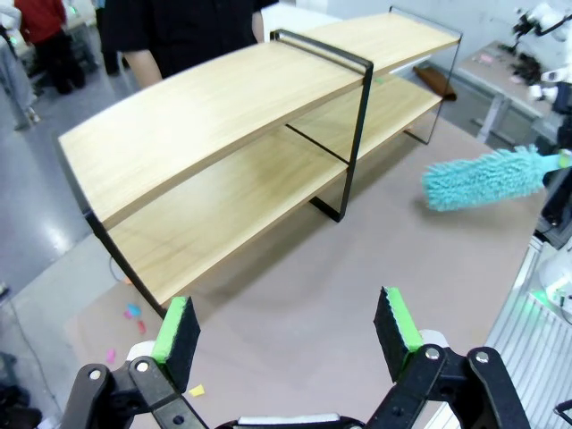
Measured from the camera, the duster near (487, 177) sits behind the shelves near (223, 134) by 244 mm.
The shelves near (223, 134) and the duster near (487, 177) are 545 mm apart.
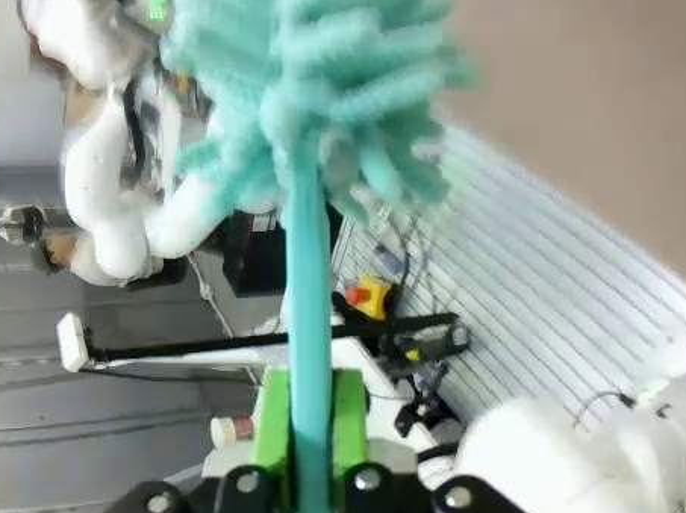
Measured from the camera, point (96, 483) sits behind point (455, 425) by 1761 mm.
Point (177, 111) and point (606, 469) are 2420 mm apart.
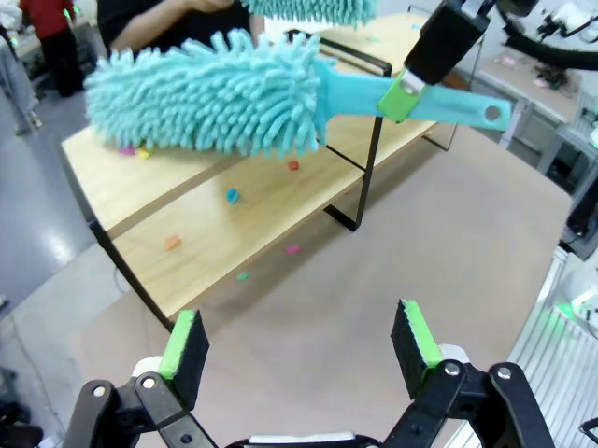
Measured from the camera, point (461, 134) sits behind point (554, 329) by 243 mm.
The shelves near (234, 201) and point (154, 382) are 453 mm apart.
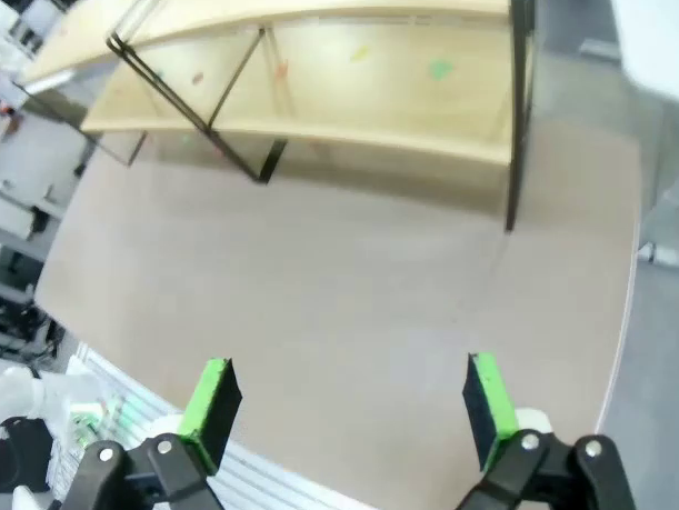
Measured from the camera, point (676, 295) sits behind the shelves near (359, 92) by 698 mm.
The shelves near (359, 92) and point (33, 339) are 2478 mm apart.
